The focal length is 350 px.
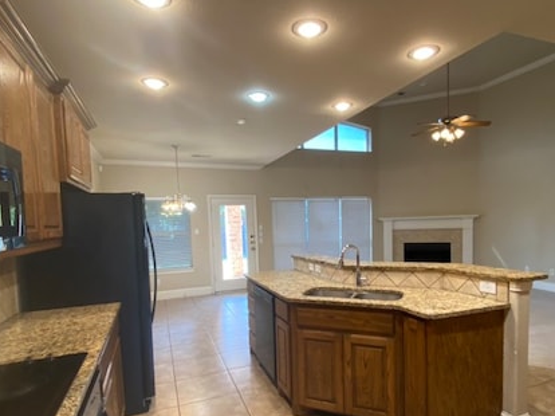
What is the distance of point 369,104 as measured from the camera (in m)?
3.49

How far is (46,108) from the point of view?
233 cm

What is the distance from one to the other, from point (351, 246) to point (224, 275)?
485 cm

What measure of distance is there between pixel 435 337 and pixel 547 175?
19.4ft

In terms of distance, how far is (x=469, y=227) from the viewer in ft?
23.5

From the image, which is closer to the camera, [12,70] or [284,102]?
[12,70]

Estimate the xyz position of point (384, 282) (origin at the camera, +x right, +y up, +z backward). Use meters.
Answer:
(0.85, -0.60, -2.69)

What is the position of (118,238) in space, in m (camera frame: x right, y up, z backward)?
(-1.16, -0.24, -2.65)

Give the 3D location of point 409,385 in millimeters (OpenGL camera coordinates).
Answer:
(797, -1075, -1956)

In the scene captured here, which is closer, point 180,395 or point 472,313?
point 472,313

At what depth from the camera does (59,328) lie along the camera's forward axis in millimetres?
2027

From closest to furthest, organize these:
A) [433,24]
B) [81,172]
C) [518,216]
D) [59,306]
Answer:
[433,24]
[59,306]
[81,172]
[518,216]

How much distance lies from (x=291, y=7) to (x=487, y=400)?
2.54 metres

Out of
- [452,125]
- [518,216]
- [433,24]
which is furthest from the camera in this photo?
[518,216]

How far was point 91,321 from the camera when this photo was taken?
214 centimetres

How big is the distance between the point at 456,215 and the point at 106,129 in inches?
262

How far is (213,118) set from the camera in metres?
4.00

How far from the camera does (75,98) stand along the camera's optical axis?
2.83m

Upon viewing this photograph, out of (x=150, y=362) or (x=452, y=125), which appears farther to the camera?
(x=452, y=125)

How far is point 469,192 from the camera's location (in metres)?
7.38

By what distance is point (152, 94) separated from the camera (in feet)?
10.7

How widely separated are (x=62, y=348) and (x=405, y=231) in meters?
7.25

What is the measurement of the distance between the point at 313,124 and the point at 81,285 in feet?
9.52
